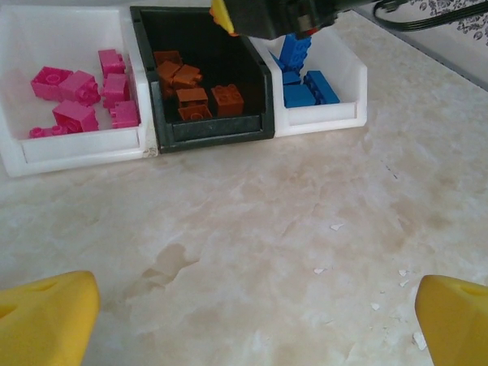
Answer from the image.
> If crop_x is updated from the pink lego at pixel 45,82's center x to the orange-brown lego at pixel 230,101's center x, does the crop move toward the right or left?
Right
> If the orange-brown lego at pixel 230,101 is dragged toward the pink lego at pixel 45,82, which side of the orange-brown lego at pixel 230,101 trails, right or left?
Right
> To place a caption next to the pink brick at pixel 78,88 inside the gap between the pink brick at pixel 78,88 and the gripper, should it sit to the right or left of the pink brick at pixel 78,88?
Right
